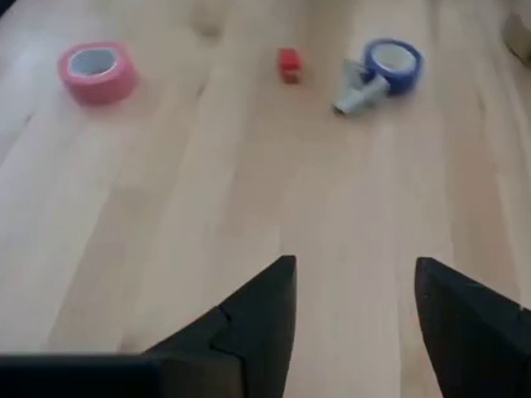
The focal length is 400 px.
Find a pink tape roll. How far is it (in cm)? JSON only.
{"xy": [96, 71], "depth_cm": 37.4}
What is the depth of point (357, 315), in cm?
28.6
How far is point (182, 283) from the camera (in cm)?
28.6
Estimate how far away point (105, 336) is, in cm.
26.2
